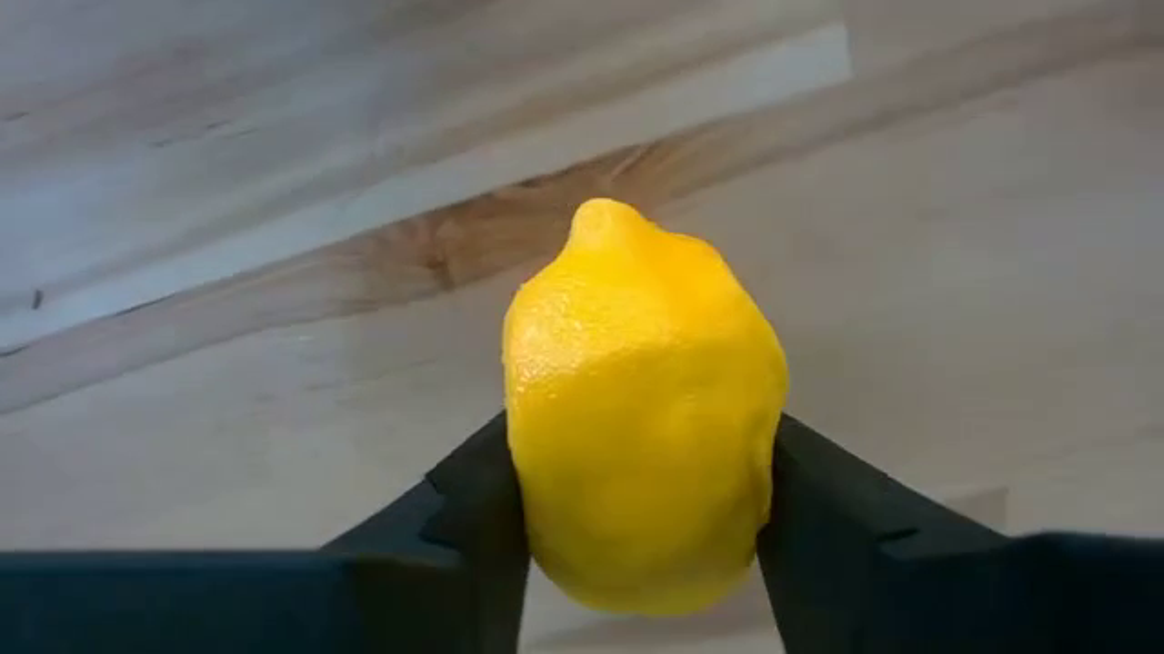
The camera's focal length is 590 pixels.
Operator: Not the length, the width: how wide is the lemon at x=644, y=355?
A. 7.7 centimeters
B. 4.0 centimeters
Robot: B
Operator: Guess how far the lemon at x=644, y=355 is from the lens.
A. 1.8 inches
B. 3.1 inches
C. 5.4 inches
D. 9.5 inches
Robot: B
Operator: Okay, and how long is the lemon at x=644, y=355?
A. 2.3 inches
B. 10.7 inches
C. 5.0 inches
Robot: A
